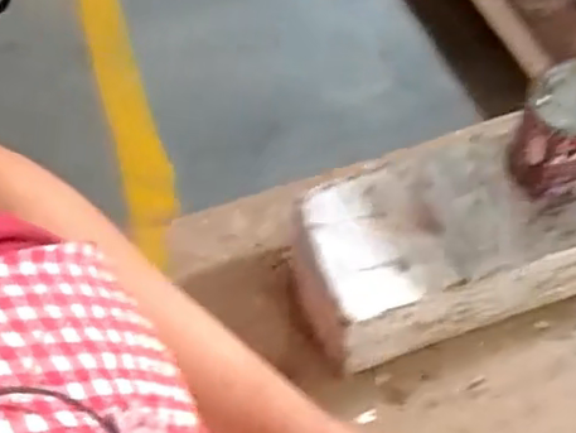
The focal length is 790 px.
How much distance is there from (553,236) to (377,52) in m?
1.473

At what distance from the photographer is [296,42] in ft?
6.656

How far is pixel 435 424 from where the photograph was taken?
57.9 centimetres

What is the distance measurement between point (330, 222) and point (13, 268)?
12.99 inches

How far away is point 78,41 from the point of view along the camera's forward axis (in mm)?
2194

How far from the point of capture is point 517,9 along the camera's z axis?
1951 millimetres

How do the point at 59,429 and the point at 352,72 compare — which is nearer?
the point at 59,429

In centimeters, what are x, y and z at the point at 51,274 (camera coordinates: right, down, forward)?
(-7.7, 1.9, 25.7)

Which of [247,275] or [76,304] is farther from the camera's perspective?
[247,275]

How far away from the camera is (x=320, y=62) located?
197.9cm

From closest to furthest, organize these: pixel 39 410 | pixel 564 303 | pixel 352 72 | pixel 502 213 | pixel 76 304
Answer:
pixel 39 410 → pixel 76 304 → pixel 502 213 → pixel 564 303 → pixel 352 72

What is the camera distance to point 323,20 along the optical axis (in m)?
2.039

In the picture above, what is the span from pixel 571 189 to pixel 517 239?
0.053 meters

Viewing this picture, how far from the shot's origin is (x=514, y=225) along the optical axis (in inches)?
21.68

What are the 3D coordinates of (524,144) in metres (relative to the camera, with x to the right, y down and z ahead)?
(0.158, -0.048, 0.530)

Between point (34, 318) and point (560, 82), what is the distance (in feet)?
1.335

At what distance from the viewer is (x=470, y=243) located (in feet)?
1.784

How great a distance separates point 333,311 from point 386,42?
1563 mm

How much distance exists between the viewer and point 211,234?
665 mm

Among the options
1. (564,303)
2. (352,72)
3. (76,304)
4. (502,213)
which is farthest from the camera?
(352,72)

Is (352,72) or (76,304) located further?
(352,72)

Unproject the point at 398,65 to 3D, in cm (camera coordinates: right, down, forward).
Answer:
(27.3, -37.3, 195.7)

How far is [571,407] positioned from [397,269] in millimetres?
178
